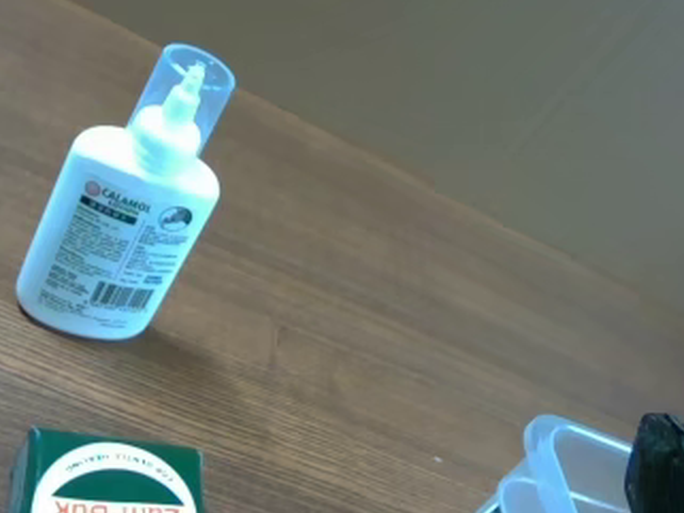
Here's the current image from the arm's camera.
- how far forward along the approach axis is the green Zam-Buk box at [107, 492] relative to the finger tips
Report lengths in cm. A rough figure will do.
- Roughly 10 centimeters
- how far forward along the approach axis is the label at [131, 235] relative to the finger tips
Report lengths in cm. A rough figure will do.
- Roughly 18 centimeters
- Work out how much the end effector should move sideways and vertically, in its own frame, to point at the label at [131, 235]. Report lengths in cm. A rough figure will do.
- 7 centimeters left, 6 centimeters down
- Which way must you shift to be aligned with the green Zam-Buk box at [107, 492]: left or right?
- Left
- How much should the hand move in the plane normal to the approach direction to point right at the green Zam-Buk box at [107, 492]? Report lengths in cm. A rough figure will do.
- 7 centimeters left, 12 centimeters down
